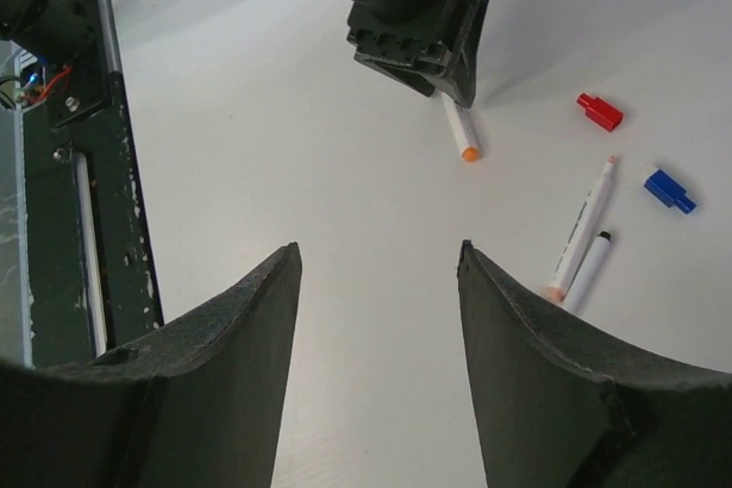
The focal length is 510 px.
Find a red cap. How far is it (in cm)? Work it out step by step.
Position in the image: (601, 112)
Opposite edges: (579, 97), (619, 124)
Span in pixels = sqrt((619 - 579)**2 + (124 - 97)**2) = 48 px
True span ~ 3.5 cm
Depth = focal length * true span / span in pixels = 510 * 3.5 / 48 = 37.2 cm
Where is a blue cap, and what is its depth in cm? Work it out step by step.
Position in the image: (662, 185)
Opposite edges: (650, 176), (692, 211)
Span in pixels = sqrt((692 - 650)**2 + (211 - 176)**2) = 55 px
True span ~ 3.4 cm
Depth = focal length * true span / span in pixels = 510 * 3.4 / 55 = 31.5 cm
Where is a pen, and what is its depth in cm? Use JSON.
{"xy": [581, 235], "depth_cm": 34.4}
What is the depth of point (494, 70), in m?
0.42
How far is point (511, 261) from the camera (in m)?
0.36
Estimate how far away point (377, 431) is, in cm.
34.1
